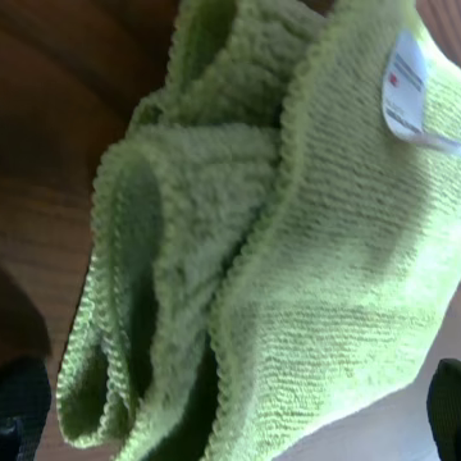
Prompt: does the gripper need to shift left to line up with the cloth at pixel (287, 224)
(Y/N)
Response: N

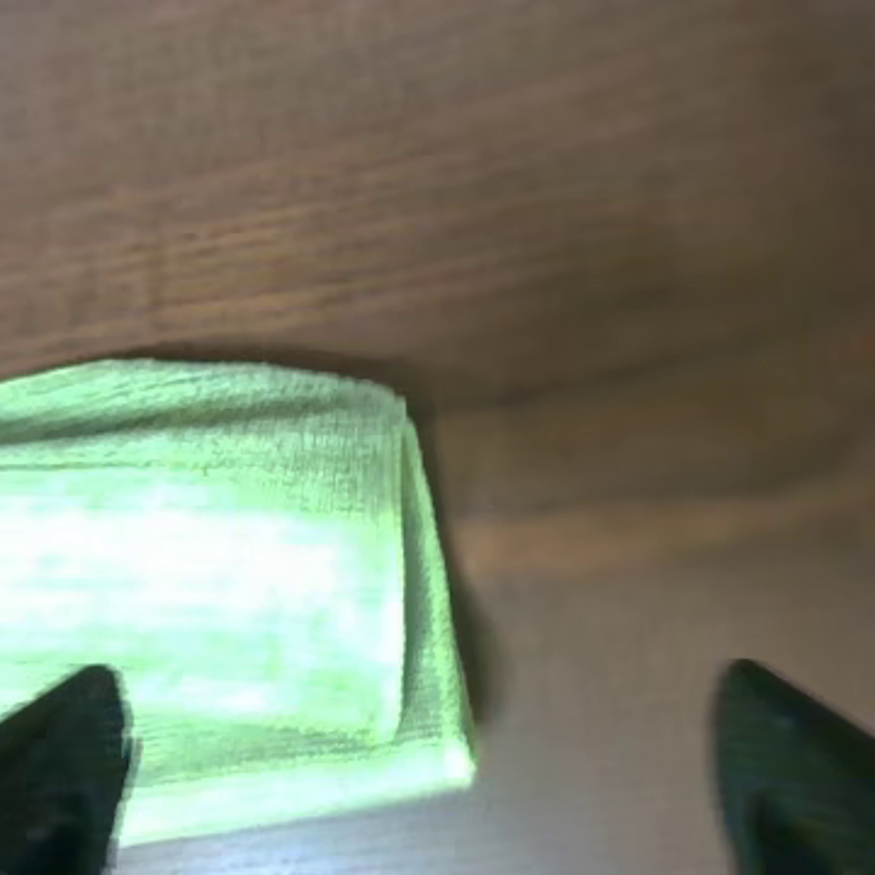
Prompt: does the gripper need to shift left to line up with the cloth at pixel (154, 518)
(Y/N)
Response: Y

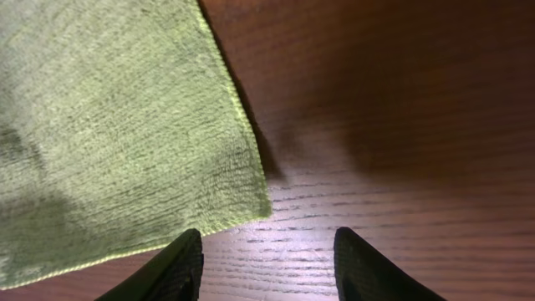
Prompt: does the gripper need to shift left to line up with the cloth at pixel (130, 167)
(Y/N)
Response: Y

